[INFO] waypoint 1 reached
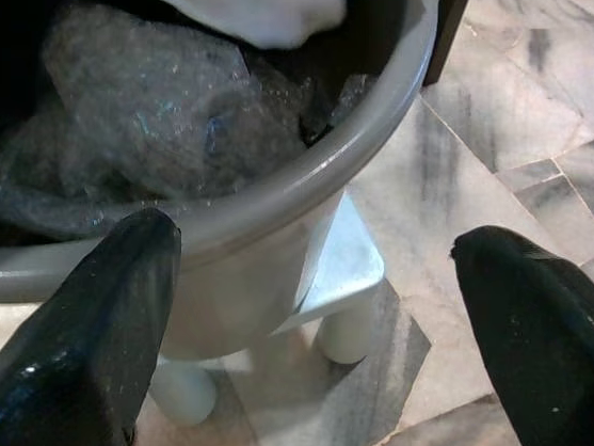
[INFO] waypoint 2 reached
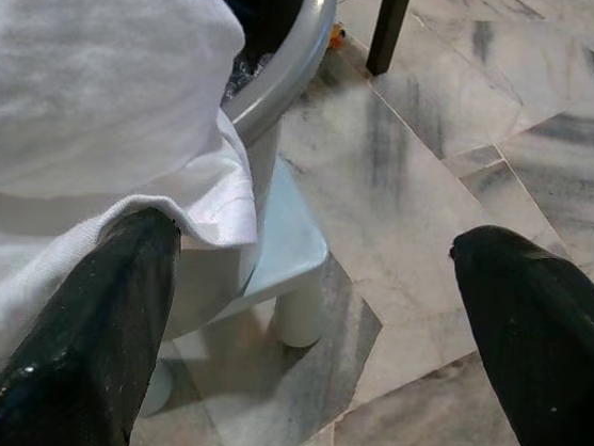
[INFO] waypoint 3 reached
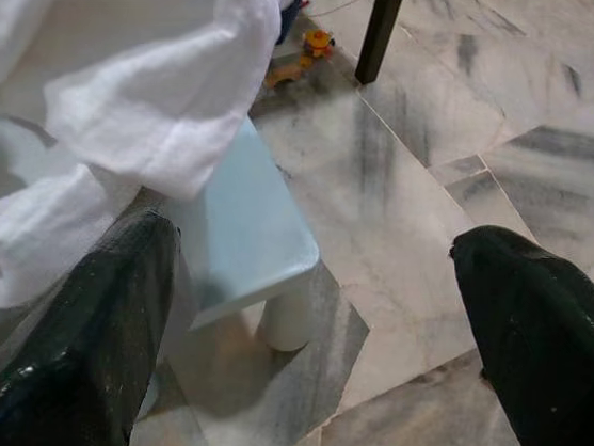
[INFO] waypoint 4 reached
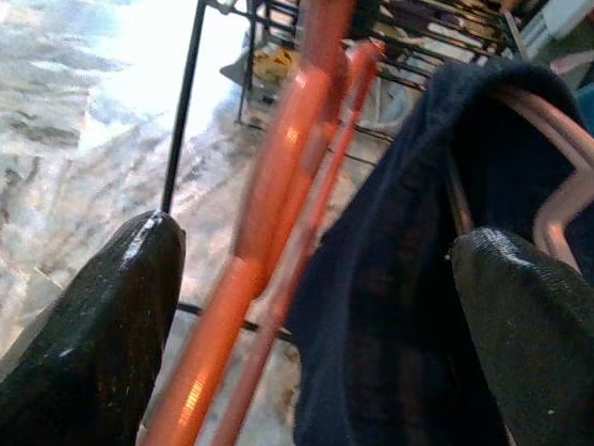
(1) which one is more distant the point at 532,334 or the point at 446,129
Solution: the point at 446,129
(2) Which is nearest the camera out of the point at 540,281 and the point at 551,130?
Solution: the point at 540,281
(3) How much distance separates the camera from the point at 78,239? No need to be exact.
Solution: around 91 cm
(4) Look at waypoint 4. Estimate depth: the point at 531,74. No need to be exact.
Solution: around 16 cm
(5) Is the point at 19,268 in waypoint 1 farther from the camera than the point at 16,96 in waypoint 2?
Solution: yes
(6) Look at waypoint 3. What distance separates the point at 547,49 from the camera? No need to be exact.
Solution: around 117 cm
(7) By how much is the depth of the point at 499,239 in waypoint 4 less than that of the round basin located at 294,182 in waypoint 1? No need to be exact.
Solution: 5 cm
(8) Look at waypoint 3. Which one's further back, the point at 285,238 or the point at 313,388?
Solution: the point at 313,388
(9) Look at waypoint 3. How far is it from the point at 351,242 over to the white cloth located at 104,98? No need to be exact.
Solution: around 71 cm
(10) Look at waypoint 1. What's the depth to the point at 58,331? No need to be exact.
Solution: around 6 cm
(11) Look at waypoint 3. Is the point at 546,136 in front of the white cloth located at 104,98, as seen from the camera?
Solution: no
